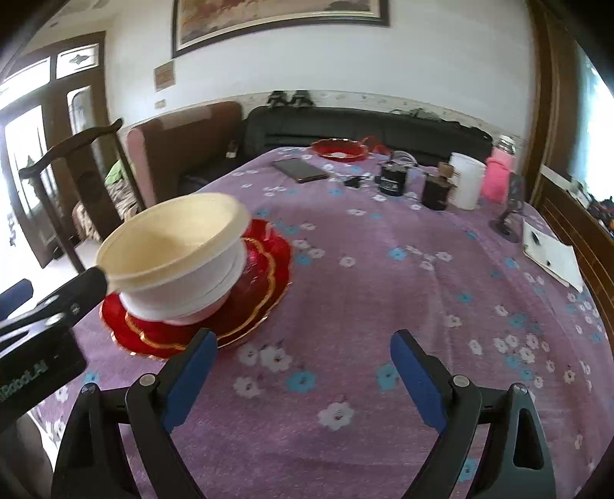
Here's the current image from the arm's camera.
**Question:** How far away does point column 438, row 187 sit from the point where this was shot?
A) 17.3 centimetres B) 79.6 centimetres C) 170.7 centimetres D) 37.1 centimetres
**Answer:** D

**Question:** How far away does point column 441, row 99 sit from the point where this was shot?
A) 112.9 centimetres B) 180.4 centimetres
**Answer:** A

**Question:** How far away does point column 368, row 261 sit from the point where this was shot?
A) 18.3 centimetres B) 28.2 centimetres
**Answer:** B

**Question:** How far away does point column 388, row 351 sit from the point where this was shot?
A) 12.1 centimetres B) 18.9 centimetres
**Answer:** B

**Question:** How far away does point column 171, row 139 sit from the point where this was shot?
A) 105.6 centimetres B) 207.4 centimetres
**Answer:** A

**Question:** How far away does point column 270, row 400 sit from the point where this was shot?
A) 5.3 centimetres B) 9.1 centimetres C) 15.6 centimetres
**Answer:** C

